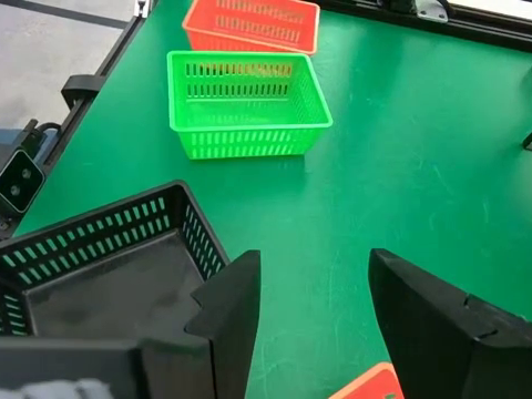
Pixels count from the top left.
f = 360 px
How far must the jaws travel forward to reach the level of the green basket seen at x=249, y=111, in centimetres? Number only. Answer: 33.1
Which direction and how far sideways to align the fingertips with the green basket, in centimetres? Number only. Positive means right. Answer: -4.6
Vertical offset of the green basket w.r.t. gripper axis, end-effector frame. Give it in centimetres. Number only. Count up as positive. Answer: 0.9
